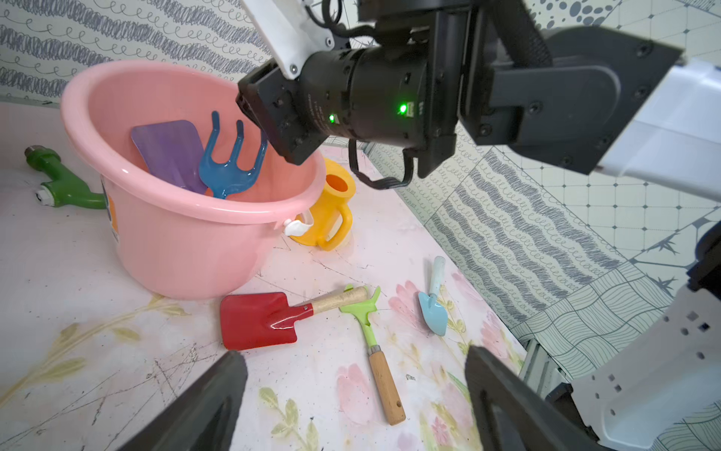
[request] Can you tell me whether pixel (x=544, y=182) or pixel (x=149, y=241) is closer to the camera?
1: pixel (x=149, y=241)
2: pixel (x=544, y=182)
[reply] 1
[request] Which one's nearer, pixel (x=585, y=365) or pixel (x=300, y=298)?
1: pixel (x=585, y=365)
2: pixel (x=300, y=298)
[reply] 2
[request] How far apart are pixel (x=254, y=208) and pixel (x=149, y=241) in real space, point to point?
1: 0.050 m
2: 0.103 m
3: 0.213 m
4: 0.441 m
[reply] 2
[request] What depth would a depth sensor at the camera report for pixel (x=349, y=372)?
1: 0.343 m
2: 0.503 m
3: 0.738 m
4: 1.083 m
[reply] 1
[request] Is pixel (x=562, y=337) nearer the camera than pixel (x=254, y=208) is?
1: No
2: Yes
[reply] 1
